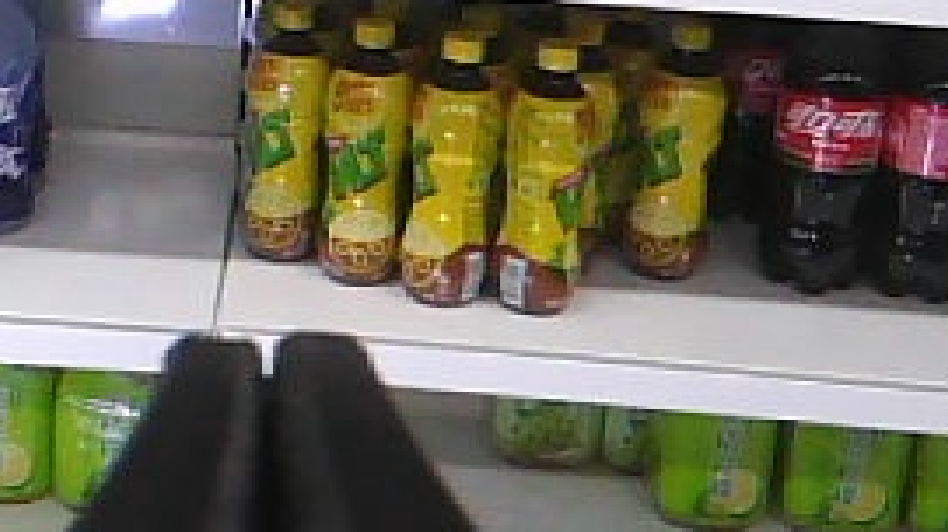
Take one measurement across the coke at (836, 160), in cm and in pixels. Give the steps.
True size ≈ 7.4 cm
Edges: (774, 152), (874, 166)
Apparent size = √((874 - 774)² + (166 - 152)²) = 101 px
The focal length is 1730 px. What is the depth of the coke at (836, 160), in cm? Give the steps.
Depth = focal length · true size / apparent size = 1730 · 7.4 / 101 = 126.8 cm
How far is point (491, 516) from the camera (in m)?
1.456
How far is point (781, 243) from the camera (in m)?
1.339
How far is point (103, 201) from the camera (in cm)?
143.7
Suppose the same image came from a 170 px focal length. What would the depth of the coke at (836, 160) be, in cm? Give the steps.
Depth = focal length · true size / apparent size = 170 · 7.4 / 101 = 12.5 cm
